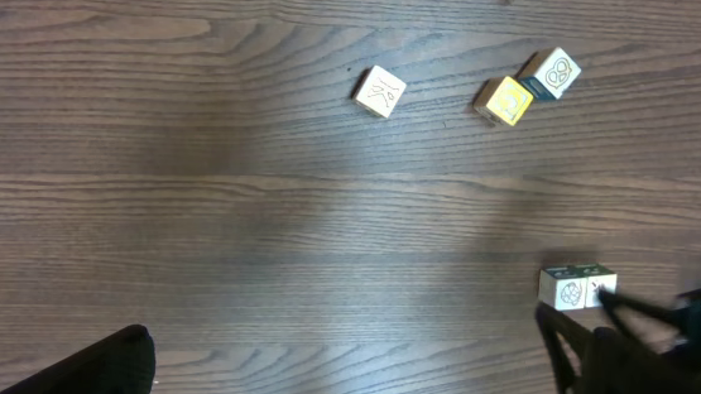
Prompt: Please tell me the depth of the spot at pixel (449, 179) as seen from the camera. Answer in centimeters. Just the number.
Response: 36.5

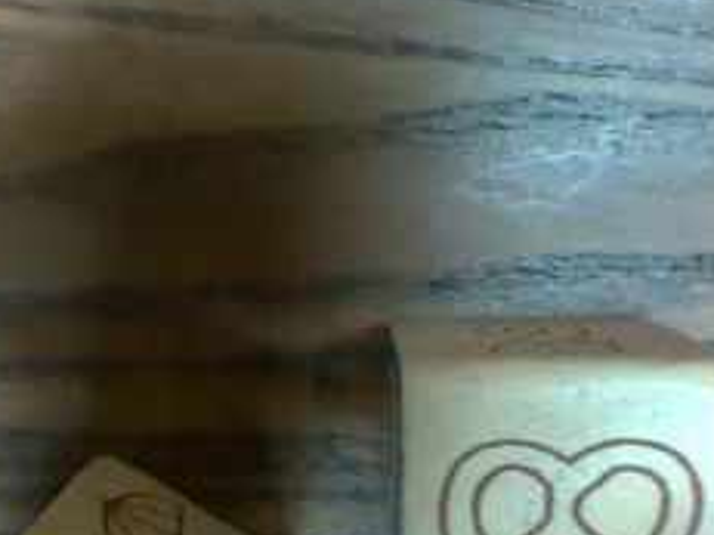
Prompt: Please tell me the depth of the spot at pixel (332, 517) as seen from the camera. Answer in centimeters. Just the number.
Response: 12.5

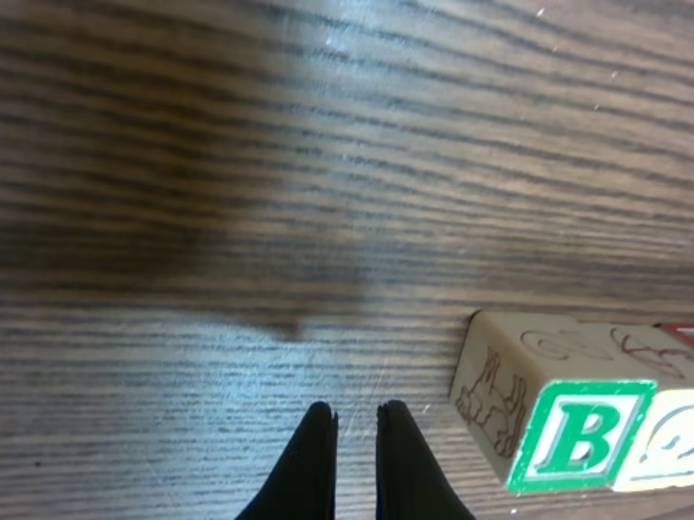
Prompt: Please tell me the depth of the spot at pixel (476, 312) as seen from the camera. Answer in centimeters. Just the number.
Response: 11.9

